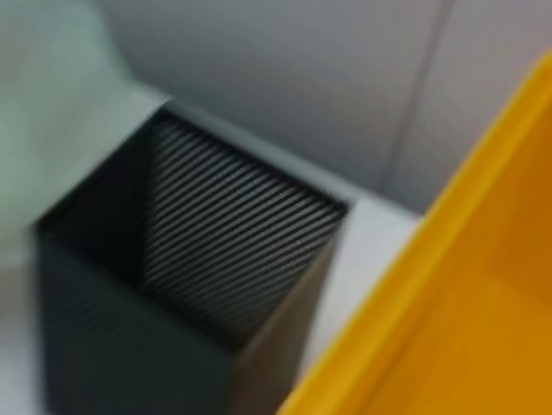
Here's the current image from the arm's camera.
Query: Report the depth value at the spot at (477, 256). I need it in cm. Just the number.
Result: 39
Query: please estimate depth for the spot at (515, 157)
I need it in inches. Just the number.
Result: 14
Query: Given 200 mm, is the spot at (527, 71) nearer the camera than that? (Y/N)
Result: N.
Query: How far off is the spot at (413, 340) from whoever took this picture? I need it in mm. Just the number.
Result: 343
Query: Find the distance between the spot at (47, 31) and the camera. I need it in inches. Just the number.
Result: 17
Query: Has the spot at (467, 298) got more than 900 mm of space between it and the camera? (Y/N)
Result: N.
